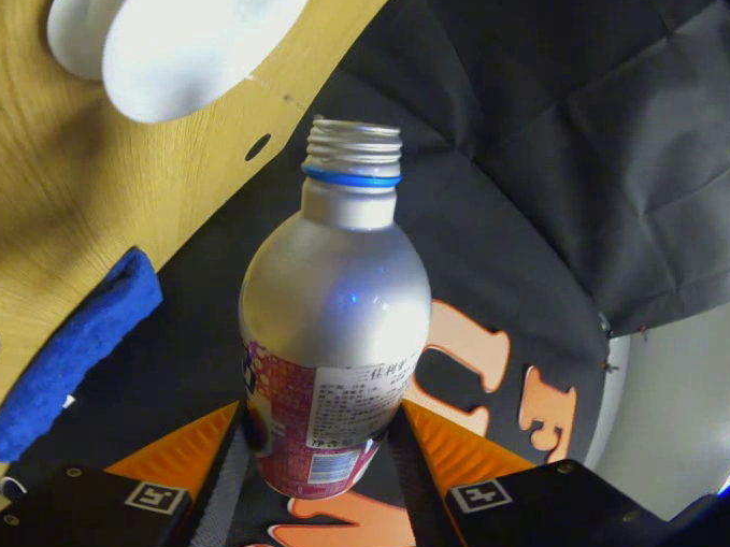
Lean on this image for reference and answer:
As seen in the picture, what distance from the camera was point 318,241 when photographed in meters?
0.08

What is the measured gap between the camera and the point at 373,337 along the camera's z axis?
0.08m

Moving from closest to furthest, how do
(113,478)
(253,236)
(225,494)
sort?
1. (113,478)
2. (225,494)
3. (253,236)

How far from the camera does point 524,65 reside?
548 millimetres

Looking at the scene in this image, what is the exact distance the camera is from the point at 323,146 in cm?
7.9

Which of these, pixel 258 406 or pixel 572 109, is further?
pixel 572 109

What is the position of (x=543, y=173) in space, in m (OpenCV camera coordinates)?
(0.379, -0.224, 0.621)

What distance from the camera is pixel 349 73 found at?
53.3 centimetres

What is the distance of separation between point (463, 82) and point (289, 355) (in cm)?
67.1

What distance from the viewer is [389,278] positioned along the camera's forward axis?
0.276 feet

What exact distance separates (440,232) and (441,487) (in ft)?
1.87

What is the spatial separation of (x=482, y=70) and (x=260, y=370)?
718mm

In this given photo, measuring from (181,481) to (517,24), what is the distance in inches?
35.97

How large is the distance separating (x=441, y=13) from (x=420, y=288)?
76.2cm

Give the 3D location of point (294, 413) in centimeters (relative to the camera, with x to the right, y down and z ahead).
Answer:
(-1.9, 4.6, 9.1)

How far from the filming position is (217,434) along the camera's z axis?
3.97 inches

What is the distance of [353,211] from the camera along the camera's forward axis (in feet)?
0.27

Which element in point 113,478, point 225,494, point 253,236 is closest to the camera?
point 113,478

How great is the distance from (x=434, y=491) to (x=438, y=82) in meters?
0.67

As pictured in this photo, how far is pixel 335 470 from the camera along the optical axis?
10.8cm

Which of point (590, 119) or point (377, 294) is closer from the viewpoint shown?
point (377, 294)

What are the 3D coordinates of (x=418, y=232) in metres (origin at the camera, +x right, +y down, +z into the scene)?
(0.096, -0.080, 0.599)

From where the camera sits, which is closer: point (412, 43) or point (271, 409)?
point (271, 409)
